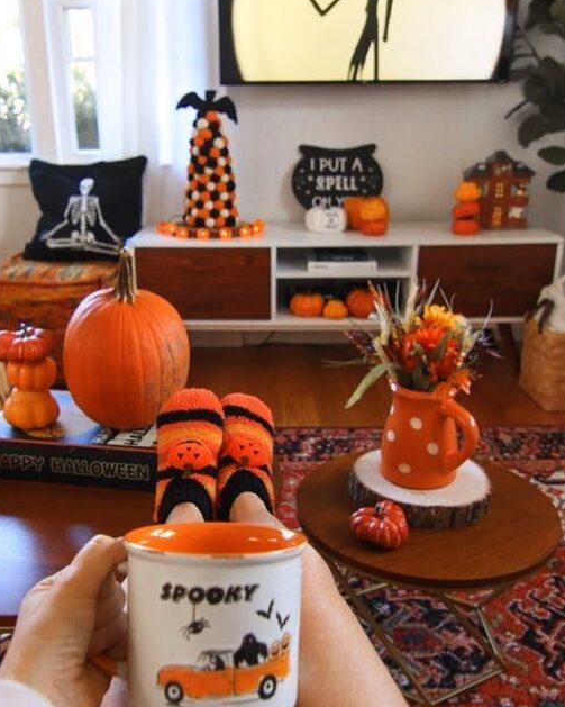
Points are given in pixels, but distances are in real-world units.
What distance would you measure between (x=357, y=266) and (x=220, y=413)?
4.94 ft

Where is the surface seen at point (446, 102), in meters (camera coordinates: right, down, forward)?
(0.67, -1.03, 2.53)

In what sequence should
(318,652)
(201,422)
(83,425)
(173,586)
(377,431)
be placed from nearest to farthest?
(173,586), (318,652), (201,422), (83,425), (377,431)

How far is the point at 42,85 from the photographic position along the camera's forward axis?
253cm

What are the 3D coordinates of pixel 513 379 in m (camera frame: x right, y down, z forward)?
(0.89, 0.09, 2.50)

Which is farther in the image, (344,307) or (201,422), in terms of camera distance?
(344,307)

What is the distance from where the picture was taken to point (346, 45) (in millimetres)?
2332

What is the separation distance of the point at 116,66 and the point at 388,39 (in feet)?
3.48

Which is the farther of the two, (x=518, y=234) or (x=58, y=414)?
(x=518, y=234)

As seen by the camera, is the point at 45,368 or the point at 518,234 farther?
the point at 518,234

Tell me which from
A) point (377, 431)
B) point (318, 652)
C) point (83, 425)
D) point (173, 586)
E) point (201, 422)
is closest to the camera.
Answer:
point (173, 586)

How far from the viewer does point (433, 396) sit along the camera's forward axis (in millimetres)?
1025

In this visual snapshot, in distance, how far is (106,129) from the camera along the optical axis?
8.10 feet

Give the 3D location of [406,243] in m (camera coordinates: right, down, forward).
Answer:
(0.45, -0.41, 2.31)

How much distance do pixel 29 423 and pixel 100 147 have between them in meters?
1.89

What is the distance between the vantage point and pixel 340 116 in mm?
2548

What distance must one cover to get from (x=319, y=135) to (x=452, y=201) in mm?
632

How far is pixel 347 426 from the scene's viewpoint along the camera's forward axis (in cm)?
211

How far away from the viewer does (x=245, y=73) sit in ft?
7.76

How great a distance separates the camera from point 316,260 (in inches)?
92.6

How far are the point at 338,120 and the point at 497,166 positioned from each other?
25.9 inches

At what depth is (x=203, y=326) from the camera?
2.37m

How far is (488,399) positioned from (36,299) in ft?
5.50
